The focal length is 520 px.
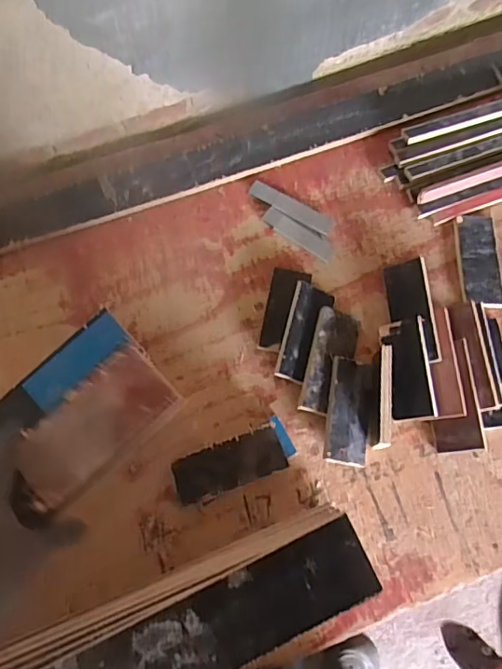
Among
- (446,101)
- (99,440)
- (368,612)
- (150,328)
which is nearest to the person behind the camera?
(99,440)

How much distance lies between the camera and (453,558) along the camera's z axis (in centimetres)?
71.2

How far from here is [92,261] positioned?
0.812m

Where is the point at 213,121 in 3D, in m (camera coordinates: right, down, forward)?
(-0.065, -0.365, 0.891)

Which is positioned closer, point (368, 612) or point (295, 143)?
point (368, 612)

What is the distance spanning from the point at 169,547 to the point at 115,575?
0.260 ft

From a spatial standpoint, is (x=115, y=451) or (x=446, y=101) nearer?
(x=115, y=451)

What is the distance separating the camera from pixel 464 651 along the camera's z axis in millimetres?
468

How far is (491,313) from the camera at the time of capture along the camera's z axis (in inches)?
31.41

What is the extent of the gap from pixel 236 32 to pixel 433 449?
0.680 m

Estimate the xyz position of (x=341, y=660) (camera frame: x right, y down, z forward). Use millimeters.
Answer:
(210, 759, 1213)

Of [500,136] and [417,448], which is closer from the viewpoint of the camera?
[417,448]

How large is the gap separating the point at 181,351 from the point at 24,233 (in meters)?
0.311

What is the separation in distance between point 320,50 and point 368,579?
799mm

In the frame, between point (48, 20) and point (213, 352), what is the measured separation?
0.477 metres

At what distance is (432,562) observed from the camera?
0.709 m

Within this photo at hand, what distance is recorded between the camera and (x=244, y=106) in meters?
0.905

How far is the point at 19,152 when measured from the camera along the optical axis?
0.818m

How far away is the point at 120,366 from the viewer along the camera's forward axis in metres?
0.491

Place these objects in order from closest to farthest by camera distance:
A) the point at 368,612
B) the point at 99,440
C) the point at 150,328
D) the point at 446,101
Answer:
the point at 99,440 → the point at 368,612 → the point at 150,328 → the point at 446,101

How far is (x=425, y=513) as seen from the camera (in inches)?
28.48

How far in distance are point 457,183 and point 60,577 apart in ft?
2.703

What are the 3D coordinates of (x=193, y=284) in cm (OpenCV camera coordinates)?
(-8.9, -7.7, 80.7)
